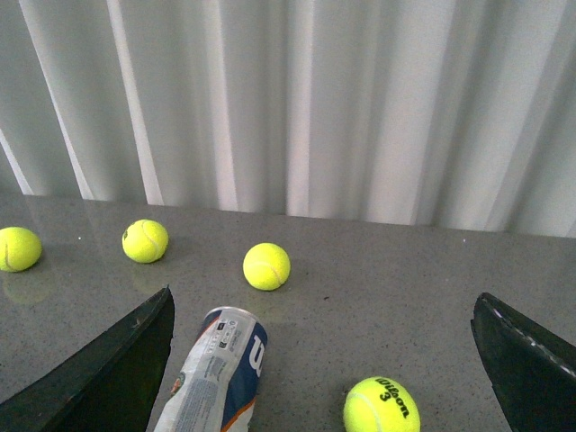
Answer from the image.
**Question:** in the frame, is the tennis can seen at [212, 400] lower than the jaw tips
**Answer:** yes

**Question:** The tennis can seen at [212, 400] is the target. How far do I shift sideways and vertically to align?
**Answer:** 0.07 m left, 0.21 m down

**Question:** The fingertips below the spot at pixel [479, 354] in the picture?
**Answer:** no

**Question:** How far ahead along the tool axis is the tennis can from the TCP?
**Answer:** 0.11 m

